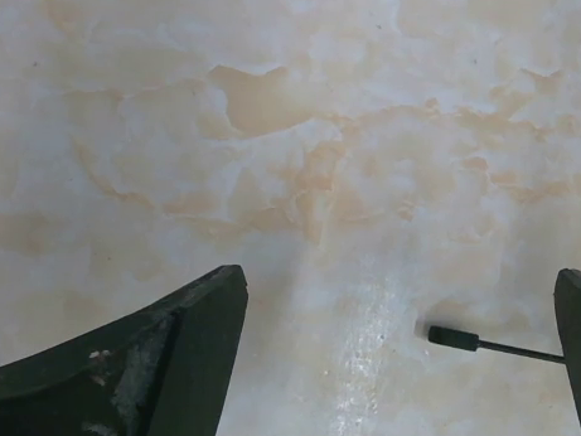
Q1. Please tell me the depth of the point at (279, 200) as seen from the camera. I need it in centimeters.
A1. 22.8 cm.

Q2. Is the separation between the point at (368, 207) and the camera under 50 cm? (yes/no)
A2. Yes.

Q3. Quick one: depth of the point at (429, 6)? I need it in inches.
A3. 9.8 in.

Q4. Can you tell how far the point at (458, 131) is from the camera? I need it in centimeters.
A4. 24.9 cm.

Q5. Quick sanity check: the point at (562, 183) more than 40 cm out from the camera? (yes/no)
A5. No.

